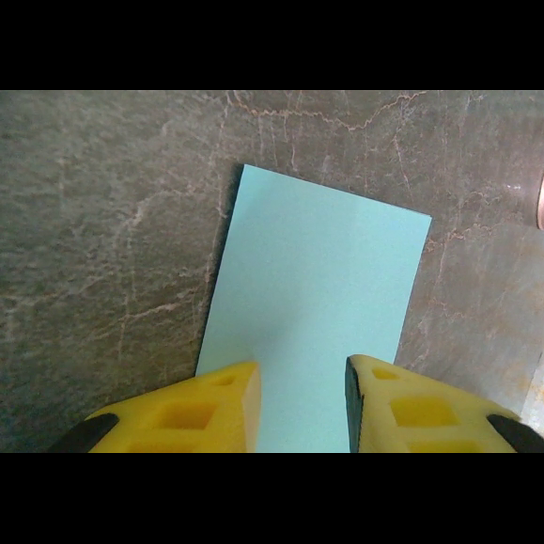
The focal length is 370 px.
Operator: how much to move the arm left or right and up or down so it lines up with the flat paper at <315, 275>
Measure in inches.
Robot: 0.2 in right, 0.7 in up.
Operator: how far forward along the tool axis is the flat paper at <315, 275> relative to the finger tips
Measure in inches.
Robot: 0.8 in.
